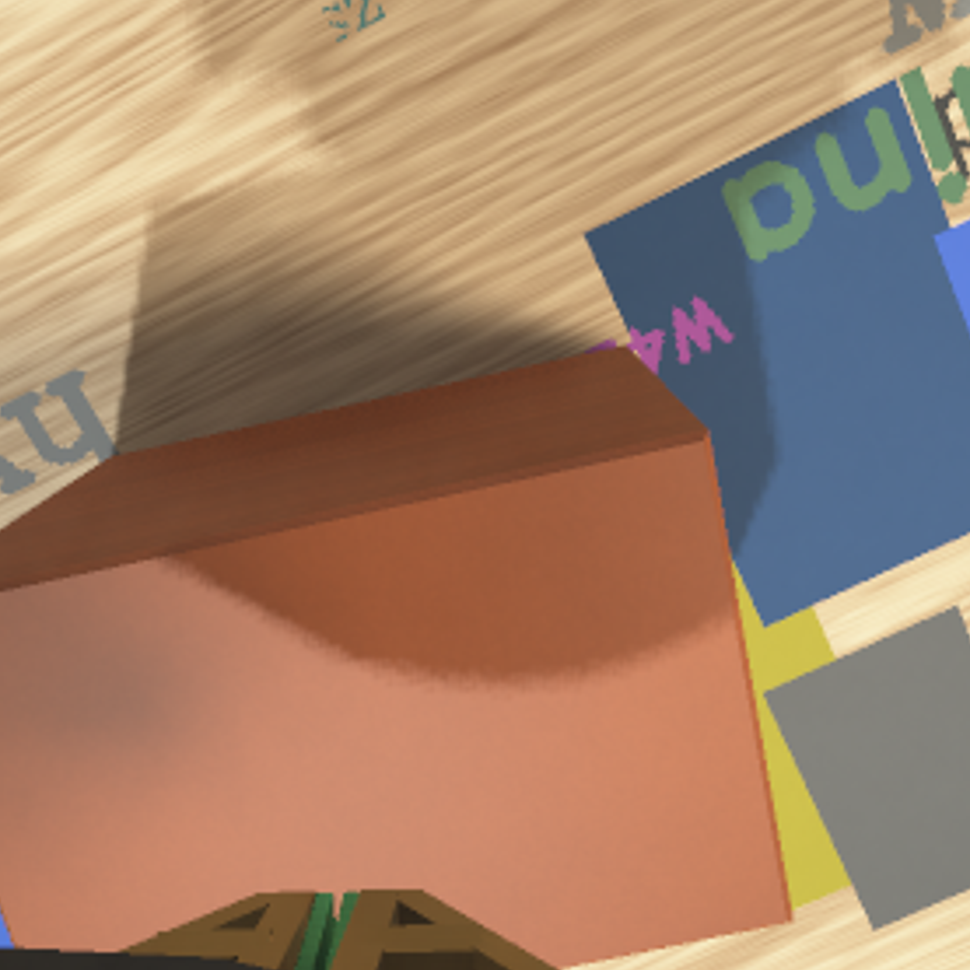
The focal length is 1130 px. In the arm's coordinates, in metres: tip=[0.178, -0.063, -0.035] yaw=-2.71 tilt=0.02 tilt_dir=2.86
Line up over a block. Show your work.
Block: pixel (369, 674)
Where the gripper would land: (377, 764)
Error right in the picture: about -0.001 m
Error up in the picture: about 0.010 m
Picture right, in the arm's axes = (cos(yaw), sin(yaw)) = (cos(-2.71), sin(-2.71)) = (-0.908, -0.418)
Picture up, in the arm's axes = (-sin(yaw), cos(yaw)) = (0.418, -0.908)
Move = error right * picture right + error up * picture up = -0.001 * (-0.908, -0.418) + 0.010 * (0.418, -0.908) = (0.005, -0.009) m
New position = tip + move = (0.178, -0.063) + (0.005, -0.009) = (0.183, -0.072) m
Length of the move = sqrt(0.005^2 + (-0.009)^2) = 0.010 m
Lined up already (within 0.02 m)? 0.010 < 0.02, so yes
